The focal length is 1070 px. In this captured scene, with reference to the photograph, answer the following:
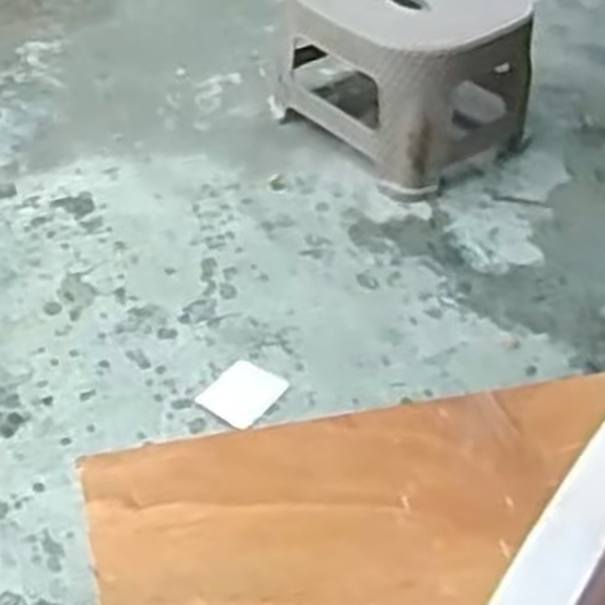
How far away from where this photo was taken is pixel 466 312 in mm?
1124

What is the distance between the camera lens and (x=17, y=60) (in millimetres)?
1430

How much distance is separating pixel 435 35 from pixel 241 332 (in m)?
0.402

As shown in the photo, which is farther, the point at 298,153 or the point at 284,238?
the point at 298,153

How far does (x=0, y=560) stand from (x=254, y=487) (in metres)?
0.349

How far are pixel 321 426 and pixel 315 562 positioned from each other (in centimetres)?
8.9

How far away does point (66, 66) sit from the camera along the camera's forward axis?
1.436 m

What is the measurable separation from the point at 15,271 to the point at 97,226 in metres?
0.113

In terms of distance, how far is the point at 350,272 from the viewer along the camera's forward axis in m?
1.148

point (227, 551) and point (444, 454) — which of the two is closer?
point (227, 551)

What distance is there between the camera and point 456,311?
1125 mm

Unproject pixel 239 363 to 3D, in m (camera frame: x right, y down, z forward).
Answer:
(-0.062, 0.057, 1.043)

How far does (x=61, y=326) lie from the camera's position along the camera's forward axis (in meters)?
1.060

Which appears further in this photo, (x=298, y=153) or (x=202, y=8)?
(x=202, y=8)

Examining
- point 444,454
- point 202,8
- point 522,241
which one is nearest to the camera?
point 444,454

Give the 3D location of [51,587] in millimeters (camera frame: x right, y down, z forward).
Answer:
(-197, 220, 849)

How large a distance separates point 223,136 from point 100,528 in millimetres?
815

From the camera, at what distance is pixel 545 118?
138.4 cm

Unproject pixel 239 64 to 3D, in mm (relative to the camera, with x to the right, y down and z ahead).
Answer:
(-85, -327, 1448)

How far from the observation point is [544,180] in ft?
4.249

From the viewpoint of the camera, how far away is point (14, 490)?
91.0 centimetres

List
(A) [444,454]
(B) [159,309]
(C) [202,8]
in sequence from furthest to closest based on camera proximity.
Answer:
(C) [202,8] > (B) [159,309] > (A) [444,454]

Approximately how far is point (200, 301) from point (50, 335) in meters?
0.159
